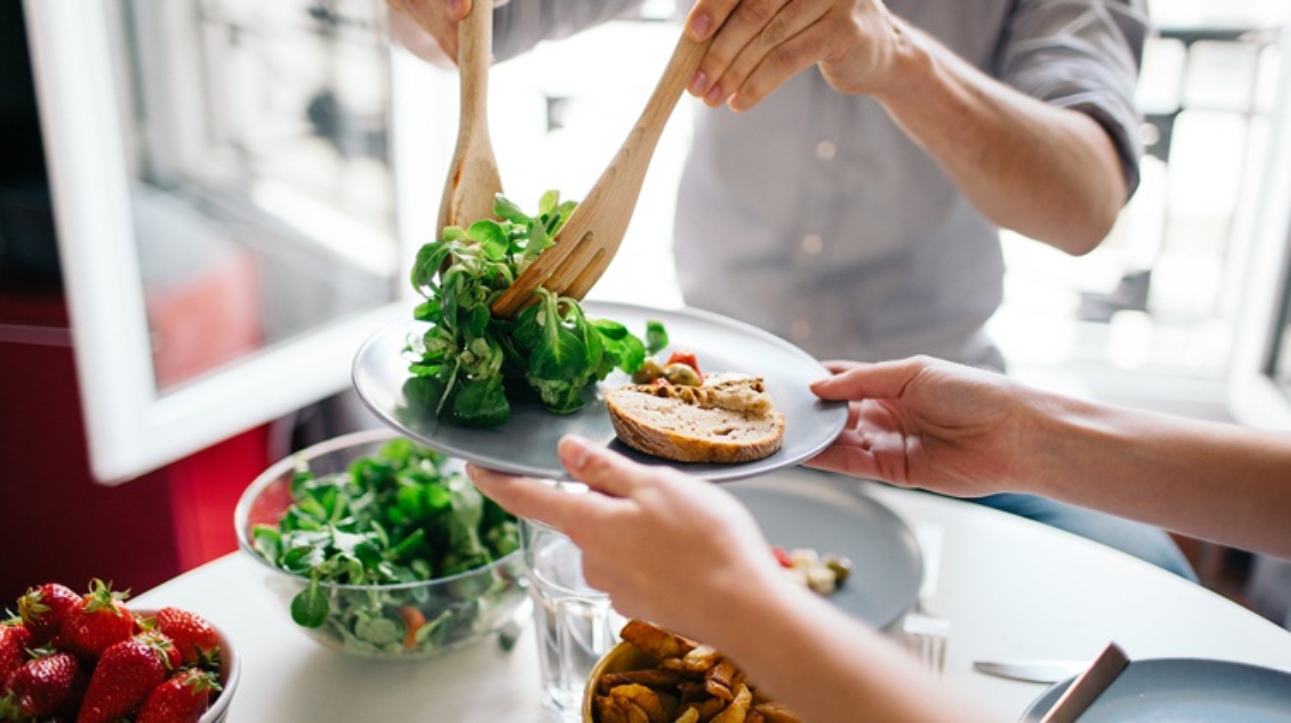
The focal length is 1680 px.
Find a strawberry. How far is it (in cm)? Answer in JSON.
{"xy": [97, 622], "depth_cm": 92.5}
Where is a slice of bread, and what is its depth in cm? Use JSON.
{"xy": [698, 420], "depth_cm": 98.6}
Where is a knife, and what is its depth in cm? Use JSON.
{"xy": [1031, 668], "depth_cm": 103.7}
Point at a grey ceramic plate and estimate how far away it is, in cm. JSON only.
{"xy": [594, 419], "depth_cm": 99.5}
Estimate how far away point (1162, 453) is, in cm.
105.9
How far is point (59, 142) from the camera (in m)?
1.446
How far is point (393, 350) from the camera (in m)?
1.031
